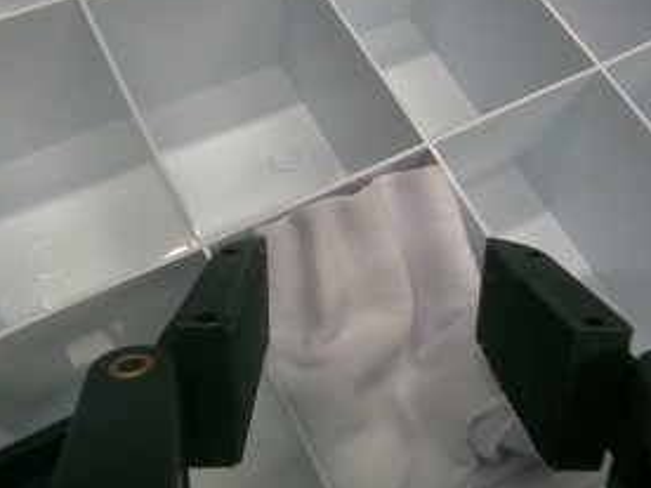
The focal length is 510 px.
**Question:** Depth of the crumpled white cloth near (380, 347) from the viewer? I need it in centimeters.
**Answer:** 18.0

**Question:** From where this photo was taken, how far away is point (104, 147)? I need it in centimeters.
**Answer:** 25.4

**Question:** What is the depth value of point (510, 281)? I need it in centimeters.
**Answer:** 9.1

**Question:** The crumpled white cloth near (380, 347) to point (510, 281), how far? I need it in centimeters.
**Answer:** 9.5

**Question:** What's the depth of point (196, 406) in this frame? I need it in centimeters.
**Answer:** 7.7

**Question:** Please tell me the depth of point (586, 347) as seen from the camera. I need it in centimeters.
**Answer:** 7.2

